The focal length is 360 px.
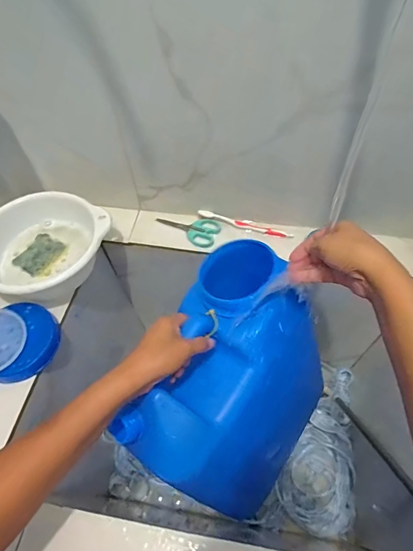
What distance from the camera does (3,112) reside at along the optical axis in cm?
60.7

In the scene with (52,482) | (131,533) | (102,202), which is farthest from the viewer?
(102,202)

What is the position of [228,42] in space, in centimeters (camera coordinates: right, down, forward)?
(3.0, -30.7, 47.7)

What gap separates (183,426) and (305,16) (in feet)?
1.670

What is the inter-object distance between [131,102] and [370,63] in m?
0.324

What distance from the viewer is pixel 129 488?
79.2 cm

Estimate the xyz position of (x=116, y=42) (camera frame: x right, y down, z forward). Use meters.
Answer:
(-0.115, -0.298, 0.463)

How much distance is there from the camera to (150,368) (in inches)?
15.41

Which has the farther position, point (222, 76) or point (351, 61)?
point (222, 76)

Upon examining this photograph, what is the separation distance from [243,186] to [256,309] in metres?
0.257

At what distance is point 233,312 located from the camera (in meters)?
0.477

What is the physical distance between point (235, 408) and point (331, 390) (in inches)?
18.61

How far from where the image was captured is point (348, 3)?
41.2 cm

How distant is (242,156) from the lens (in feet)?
1.945

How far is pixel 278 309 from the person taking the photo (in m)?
0.471

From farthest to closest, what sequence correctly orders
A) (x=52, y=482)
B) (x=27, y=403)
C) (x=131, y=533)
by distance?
(x=27, y=403), (x=131, y=533), (x=52, y=482)

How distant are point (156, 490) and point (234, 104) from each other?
0.771 metres

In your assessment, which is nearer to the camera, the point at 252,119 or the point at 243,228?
the point at 252,119

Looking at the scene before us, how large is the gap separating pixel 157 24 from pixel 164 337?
0.393 metres

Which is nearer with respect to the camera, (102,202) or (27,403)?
(27,403)

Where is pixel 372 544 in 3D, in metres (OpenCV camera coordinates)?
(0.318, 0.514, 0.691)

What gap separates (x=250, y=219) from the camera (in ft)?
2.209

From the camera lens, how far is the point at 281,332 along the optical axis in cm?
47.6
